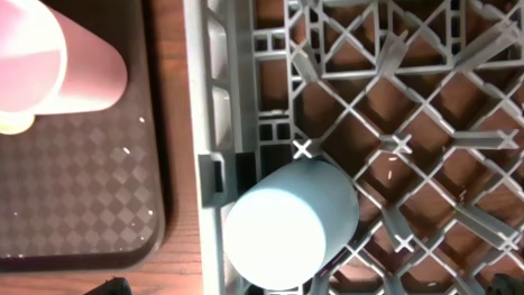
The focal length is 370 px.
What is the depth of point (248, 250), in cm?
19.5
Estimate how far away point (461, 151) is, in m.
0.27
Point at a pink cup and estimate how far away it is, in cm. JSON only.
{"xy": [39, 68], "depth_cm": 26.8}
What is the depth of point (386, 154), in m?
0.28
